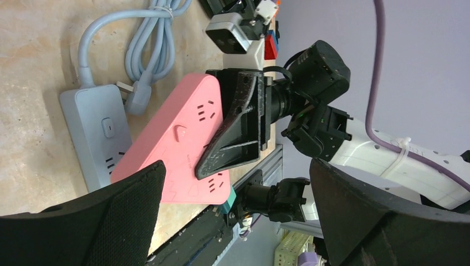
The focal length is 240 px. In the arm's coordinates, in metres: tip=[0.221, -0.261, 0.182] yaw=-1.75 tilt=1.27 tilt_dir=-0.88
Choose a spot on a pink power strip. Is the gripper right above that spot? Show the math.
Pink power strip: at (175, 137)
Spot straight below the gripper: (95, 150)
Error right in the picture ~ 0.031 m
Error up in the picture ~ 0.012 m
Picture right, in the arm's axes = (cos(yaw), sin(yaw)) = (cos(-1.75), sin(-1.75)) = (-0.178, -0.984)
Picture up, in the arm's axes = (-sin(yaw), cos(yaw)) = (0.984, -0.178)
Move = error right * picture right + error up * picture up = 0.031 * (-0.178, -0.984) + 0.012 * (0.984, -0.178) = (0.006, -0.033) m
New position = tip + move = (0.221, -0.261) + (0.006, -0.033) = (0.227, -0.294) m
Distance to move = sqrt(0.006**2 + (-0.033)**2) = 0.034 m
Lined up (within 0.02 m)? 0.034 >= 0.02, so no
